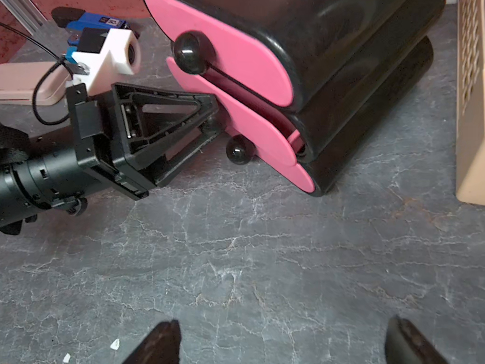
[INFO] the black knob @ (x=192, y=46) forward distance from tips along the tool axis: 6.9 in.
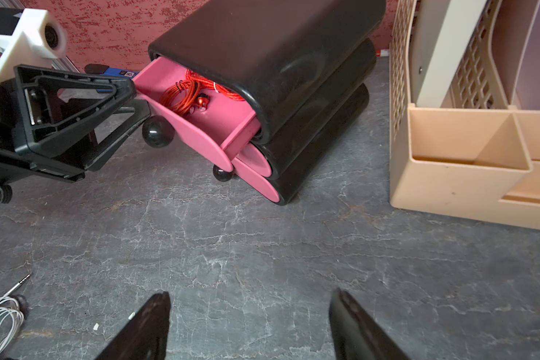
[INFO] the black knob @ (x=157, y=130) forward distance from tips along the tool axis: 6.8 in.
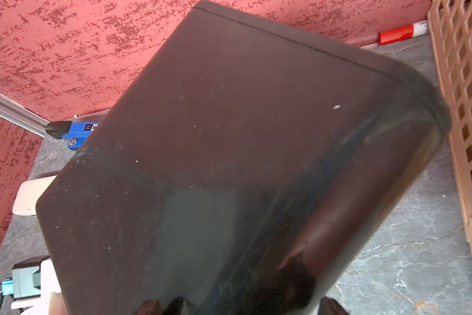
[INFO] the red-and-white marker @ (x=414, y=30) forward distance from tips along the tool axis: 11.2 in.
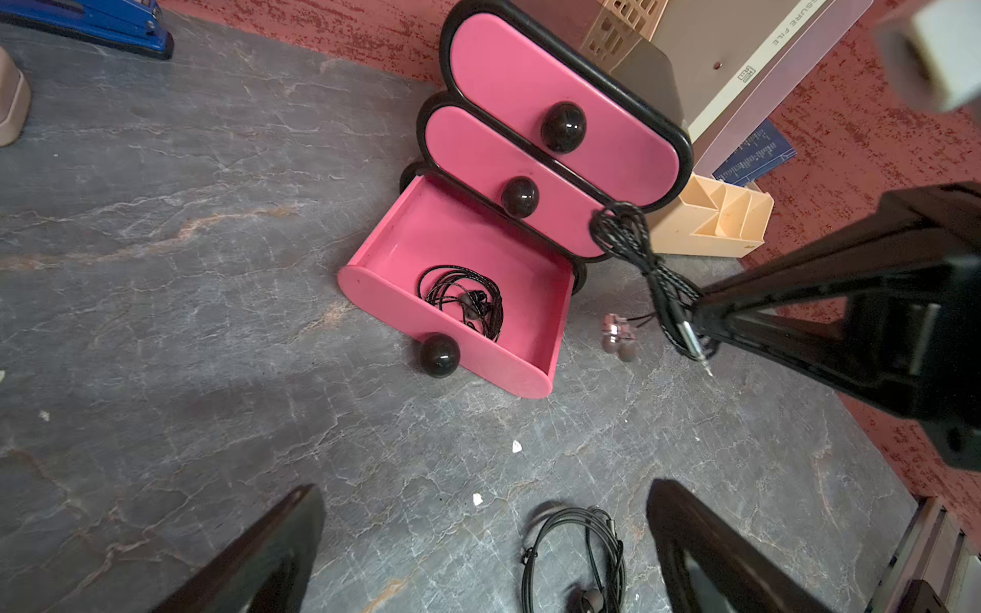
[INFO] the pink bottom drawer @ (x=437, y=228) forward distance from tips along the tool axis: 10.4 in.
